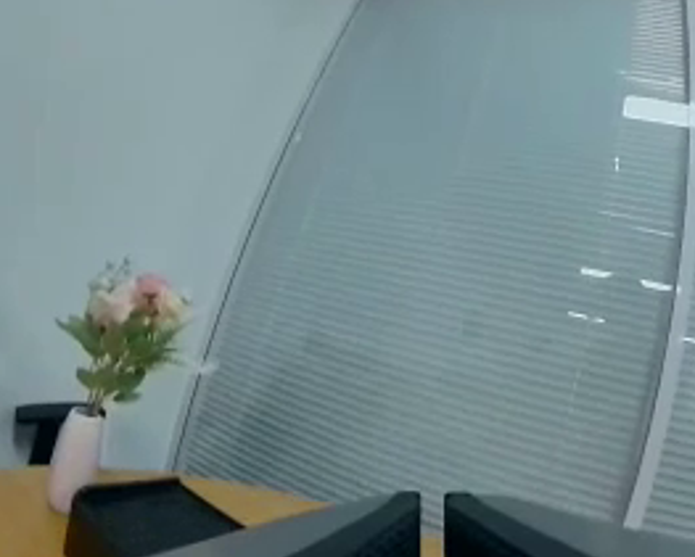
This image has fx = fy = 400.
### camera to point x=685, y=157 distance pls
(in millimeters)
677

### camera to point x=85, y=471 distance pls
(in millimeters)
400

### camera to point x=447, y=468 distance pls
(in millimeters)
737

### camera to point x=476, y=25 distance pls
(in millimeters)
1054

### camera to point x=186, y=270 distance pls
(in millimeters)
1200

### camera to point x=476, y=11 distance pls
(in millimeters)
1073

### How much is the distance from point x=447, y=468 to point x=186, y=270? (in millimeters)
918

